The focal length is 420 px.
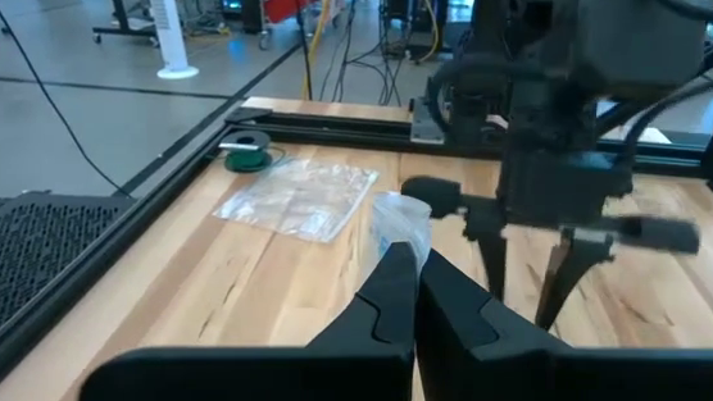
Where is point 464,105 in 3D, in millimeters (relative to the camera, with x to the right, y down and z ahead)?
(157, -137, 593)

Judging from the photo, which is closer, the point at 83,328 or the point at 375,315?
the point at 375,315

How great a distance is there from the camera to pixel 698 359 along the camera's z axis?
0.034 m

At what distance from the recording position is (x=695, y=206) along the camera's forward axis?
51.5 centimetres

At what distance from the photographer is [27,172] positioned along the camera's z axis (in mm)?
1983

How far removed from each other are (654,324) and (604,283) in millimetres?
55

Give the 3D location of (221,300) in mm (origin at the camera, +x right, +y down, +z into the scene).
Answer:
(-124, 92, 387)

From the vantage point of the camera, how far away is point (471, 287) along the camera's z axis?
0.078 m

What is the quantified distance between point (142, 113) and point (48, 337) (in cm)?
254.6

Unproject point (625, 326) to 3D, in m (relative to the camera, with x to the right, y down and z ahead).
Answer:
(0.241, 0.113, 0.361)

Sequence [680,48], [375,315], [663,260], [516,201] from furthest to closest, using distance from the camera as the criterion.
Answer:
[663,260]
[516,201]
[680,48]
[375,315]

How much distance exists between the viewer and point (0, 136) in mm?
2282

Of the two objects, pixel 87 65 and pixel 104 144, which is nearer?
pixel 104 144

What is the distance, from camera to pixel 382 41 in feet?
10.785

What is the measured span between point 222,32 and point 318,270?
13.156ft

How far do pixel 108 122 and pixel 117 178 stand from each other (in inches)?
28.53

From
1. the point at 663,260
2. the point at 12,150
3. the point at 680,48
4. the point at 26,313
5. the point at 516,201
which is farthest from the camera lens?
the point at 12,150

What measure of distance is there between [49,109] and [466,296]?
10.510 ft

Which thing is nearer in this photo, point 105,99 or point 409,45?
point 105,99

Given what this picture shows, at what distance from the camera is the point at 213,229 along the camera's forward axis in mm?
474

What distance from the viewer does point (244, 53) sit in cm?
371.8

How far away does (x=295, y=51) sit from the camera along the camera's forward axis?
3712mm
